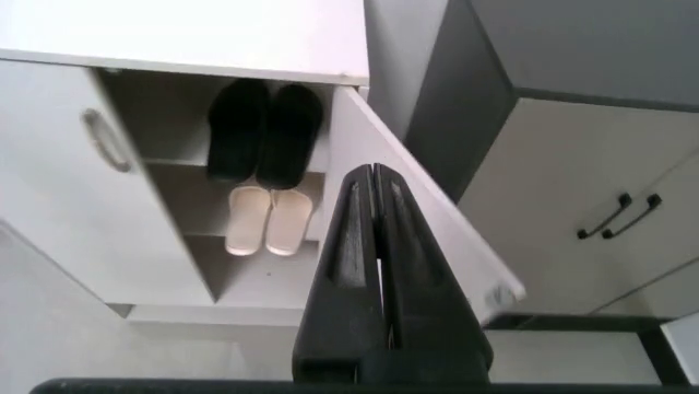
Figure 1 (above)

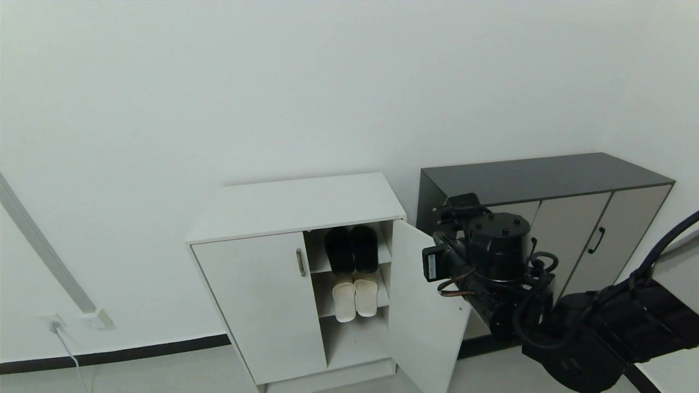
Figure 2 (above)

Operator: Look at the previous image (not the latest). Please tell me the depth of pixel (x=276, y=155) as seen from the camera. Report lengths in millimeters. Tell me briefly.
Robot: Estimated at 548 millimeters.
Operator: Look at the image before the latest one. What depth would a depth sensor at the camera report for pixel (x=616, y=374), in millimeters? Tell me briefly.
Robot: 1021 millimeters, roughly.
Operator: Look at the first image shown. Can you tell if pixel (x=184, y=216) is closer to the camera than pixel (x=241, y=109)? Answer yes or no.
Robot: No.
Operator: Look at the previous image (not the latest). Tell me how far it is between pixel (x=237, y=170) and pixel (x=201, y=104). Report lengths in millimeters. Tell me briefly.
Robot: It's about 138 millimeters.
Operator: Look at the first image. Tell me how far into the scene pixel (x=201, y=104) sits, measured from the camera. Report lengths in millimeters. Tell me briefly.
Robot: Around 578 millimeters.
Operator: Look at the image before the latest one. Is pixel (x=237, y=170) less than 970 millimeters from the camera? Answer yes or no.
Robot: Yes.
